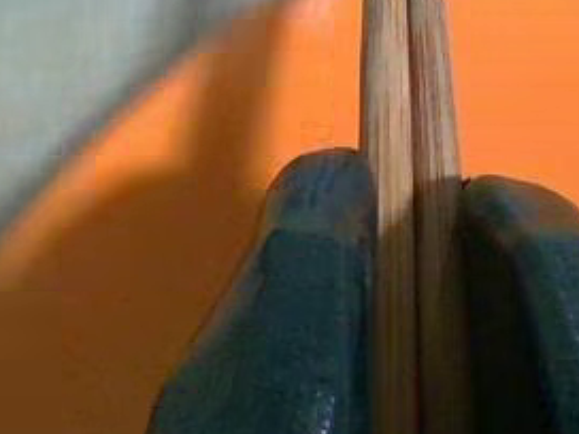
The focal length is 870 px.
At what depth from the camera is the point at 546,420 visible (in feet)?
0.206

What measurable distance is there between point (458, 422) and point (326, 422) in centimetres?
2.3

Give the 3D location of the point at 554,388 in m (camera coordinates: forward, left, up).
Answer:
(0.063, -0.019, -0.012)

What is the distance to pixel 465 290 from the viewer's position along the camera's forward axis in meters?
0.087

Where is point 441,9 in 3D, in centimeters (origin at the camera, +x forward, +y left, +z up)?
(11.8, -2.2, 2.9)

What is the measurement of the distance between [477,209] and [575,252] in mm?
15

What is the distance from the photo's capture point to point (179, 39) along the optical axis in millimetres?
169

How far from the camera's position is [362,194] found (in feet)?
0.289

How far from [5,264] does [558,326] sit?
9.5cm

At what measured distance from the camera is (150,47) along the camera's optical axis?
0.168 meters

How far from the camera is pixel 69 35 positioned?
17.2 centimetres

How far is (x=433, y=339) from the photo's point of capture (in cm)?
8.3

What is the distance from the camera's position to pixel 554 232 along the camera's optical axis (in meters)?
0.074

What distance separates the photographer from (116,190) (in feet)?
0.471

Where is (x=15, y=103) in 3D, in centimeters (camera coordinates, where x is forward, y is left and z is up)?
(16.2, 5.1, 2.1)

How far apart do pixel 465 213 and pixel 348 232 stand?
1.7cm
